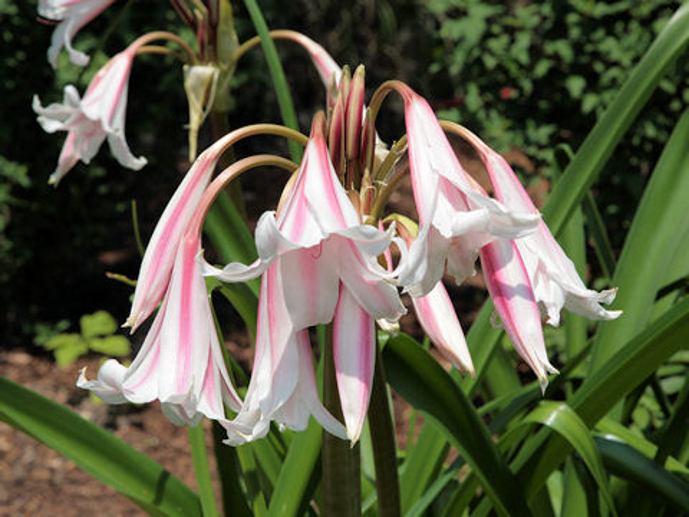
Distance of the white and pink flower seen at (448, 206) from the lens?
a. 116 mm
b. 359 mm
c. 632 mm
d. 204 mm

c

